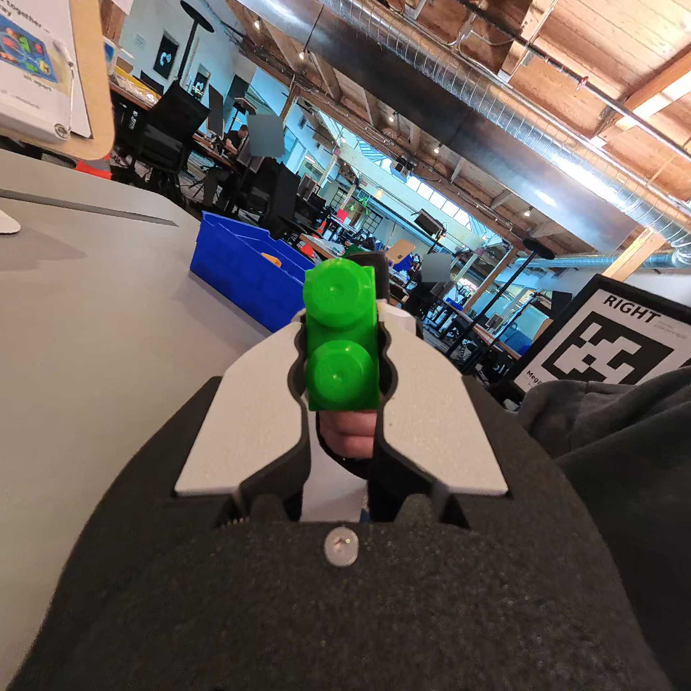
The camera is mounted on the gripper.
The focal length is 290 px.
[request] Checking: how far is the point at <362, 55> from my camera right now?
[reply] ~354.6 centimeters
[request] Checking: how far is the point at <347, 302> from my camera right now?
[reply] ~10.8 centimeters
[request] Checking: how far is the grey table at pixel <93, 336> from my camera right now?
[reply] ~27.6 centimeters
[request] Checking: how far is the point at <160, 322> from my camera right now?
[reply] ~34.9 centimeters
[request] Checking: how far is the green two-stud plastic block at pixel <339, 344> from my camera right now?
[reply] ~11.2 centimeters
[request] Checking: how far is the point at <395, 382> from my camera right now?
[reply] ~9.1 centimeters
